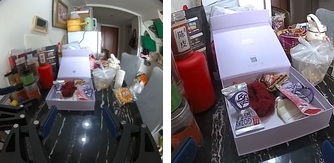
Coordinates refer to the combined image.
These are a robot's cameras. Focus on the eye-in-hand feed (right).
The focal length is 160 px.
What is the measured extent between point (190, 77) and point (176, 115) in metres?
0.13

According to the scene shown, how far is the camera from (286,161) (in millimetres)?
267

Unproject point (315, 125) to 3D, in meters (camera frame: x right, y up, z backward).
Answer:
(0.140, -0.094, -0.311)

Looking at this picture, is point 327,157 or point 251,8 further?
point 251,8

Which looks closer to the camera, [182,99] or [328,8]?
[182,99]

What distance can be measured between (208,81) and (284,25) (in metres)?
0.71

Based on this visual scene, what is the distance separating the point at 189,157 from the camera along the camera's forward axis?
0.10 metres

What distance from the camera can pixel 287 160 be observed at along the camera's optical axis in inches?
10.63

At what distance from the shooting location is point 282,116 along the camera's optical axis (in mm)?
356

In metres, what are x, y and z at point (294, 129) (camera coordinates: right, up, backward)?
(0.085, -0.095, -0.294)

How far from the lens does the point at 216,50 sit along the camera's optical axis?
1.633ft

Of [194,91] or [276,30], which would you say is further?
[276,30]

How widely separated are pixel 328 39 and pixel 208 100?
0.55 metres

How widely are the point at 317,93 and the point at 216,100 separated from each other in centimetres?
28.6

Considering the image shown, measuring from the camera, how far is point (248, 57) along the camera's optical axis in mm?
485

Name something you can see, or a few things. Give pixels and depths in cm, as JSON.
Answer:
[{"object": "open lavender box", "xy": [278, 137], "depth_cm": 29.3}, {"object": "small white bottle", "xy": [289, 112], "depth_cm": 35.7}, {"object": "pink pouch", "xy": [299, 100], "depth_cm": 34.2}, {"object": "dark red fluffy scrunchie", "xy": [261, 98], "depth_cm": 36.9}, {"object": "silver snack packet", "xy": [243, 106], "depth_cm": 34.3}, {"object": "red bottle", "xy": [196, 84], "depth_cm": 37.2}]

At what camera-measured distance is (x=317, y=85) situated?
0.47m

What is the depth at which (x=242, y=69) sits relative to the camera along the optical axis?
1.515 ft
